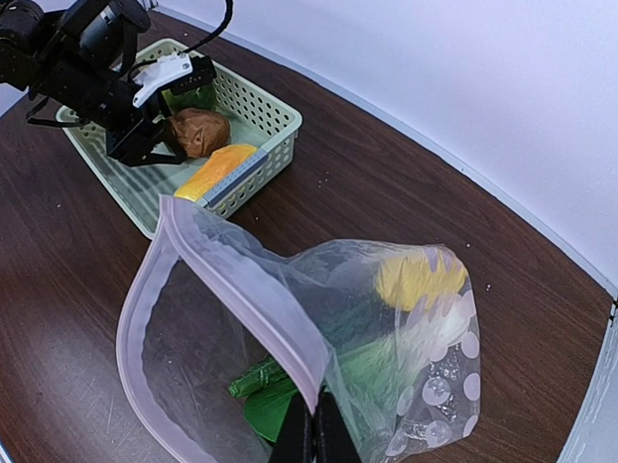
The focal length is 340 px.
Tell me the distance from the camera to pixel <581, 85>.
A. 91 cm
B. 49 cm
C. 26 cm
C
For this image, determine the depth of pixel <597, 251>.
A. 57 cm
B. 38 cm
C. 87 cm
B
Roughly how far is pixel <581, 85> from pixel <170, 133> in the actual scene?
A. 47 cm
B. 29 cm
C. 77 cm
A
From this vantage point, how far off is pixel <170, 133>?
A. 13 cm
B. 21 cm
C. 8 cm
D. 35 cm
D
